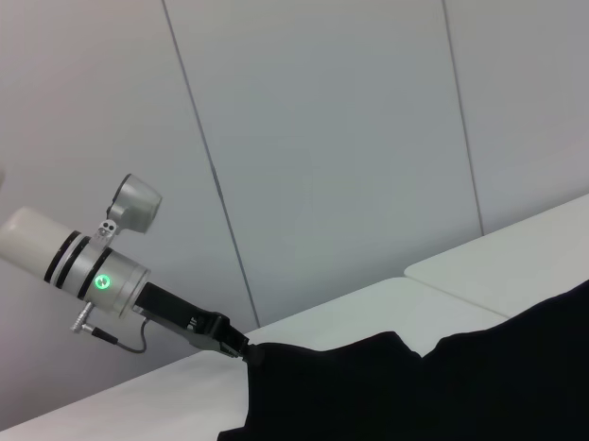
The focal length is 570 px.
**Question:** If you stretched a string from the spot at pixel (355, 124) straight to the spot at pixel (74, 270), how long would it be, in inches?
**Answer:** 18.2 in

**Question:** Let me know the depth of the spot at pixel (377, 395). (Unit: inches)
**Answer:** 21.0 in

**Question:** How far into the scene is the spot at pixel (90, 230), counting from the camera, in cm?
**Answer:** 76.3 cm

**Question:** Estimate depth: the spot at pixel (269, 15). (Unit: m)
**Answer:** 0.763 m

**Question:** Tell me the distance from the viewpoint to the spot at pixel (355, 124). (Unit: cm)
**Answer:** 82.7 cm

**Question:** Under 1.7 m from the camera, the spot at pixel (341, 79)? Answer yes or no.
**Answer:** yes

